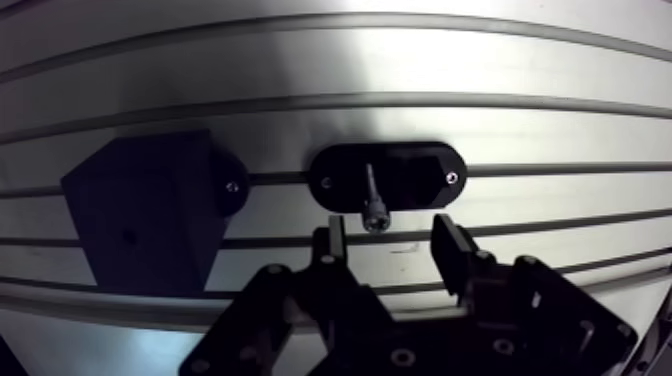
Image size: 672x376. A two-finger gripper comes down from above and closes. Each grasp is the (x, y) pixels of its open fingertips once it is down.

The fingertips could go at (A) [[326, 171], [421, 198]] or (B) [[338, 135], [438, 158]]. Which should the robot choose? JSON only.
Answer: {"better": "A", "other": "misses"}

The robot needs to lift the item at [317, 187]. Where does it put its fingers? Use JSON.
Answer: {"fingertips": [[411, 228], [429, 114]]}

